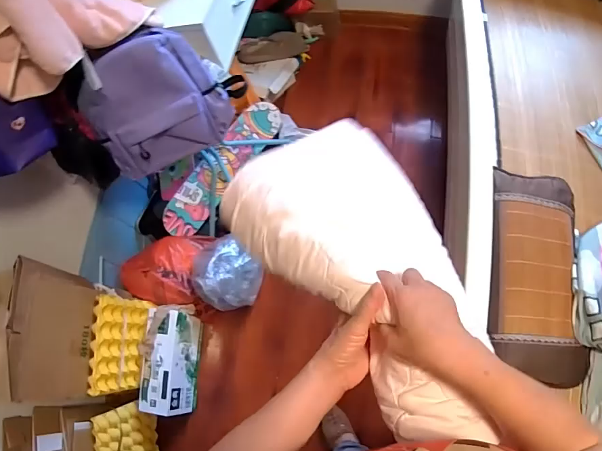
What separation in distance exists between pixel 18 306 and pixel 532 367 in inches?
46.02

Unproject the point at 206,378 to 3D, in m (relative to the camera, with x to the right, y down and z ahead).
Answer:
(-0.328, 0.516, 1.333)

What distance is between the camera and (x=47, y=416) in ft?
3.13

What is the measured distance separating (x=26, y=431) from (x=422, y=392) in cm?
105.9

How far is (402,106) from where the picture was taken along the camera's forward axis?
1.53m

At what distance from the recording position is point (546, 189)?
2.944 feet

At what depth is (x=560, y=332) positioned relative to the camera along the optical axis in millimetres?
758

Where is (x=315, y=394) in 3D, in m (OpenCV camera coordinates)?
(0.016, 0.184, 0.428)

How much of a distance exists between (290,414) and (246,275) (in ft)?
2.96

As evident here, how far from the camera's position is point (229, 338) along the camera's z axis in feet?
4.35

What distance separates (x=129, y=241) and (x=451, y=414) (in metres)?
1.23

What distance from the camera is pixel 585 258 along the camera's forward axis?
0.81 m

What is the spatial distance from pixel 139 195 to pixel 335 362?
1.22 m

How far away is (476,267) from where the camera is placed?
2.737ft

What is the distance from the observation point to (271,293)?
4.400 ft

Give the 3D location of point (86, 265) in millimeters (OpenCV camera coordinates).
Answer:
(-674, 104, 1187)

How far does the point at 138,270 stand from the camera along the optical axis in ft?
4.35

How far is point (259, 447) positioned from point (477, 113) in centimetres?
93.1
